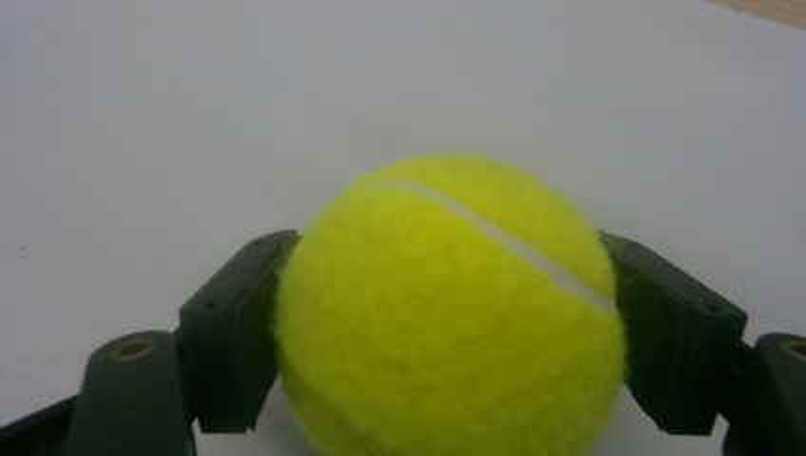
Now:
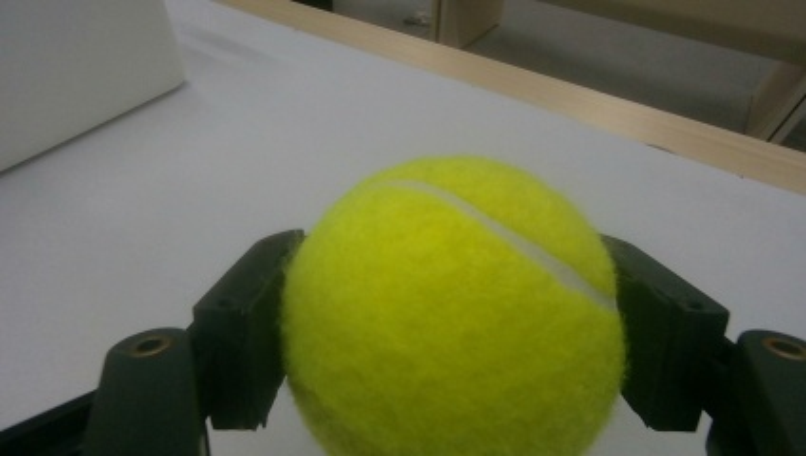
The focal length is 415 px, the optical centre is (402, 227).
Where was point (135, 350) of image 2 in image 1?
on the gripper
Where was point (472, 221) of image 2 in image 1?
moved
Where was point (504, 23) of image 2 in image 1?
out of view
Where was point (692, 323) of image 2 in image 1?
on the gripper
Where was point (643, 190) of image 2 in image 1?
[616, 25]
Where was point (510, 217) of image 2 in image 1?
moved
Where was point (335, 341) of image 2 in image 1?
moved
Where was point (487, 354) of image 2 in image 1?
moved
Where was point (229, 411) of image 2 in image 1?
on the gripper
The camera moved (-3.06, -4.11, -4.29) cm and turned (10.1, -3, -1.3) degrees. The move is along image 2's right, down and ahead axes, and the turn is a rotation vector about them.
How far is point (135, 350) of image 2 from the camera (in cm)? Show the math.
Match in image 1: it moves with the camera, so can't triangulate
Estimated depth: about 6.2 cm
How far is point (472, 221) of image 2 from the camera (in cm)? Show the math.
Match in image 1: it moved, so can't triangulate
Estimated depth: about 6.9 cm
